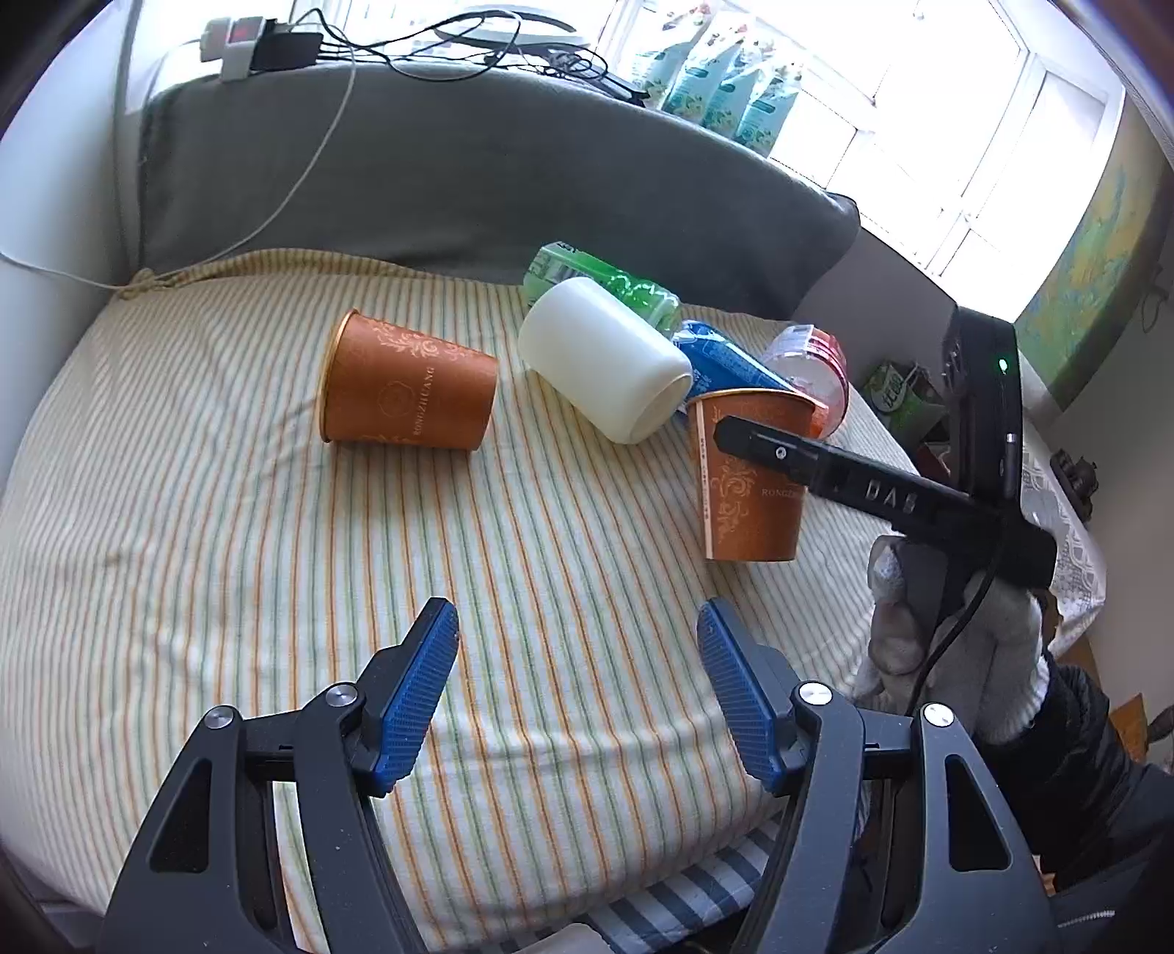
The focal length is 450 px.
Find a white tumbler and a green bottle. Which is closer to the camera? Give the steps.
White tumbler: at (596, 352), depth ≈ 24.7 cm
Green bottle: at (556, 263), depth ≈ 31.8 cm
Comparison: 24.7 < 31.8
Closer: white tumbler
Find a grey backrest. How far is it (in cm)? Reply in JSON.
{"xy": [438, 177], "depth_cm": 31.8}
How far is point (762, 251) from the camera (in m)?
0.467
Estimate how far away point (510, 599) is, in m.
0.199
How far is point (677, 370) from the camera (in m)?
0.247
